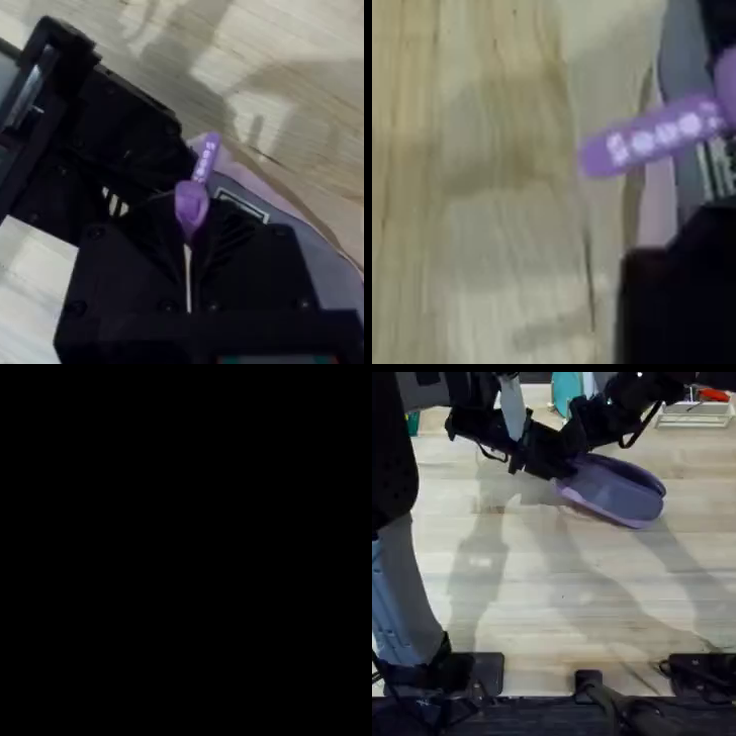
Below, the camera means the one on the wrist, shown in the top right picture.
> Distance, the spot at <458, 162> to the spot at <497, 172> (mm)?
14
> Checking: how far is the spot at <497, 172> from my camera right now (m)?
0.306
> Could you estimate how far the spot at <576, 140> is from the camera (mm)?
313
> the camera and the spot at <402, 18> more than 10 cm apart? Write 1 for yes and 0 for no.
1
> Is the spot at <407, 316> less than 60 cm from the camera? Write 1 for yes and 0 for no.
1
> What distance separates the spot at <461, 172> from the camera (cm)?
30.6
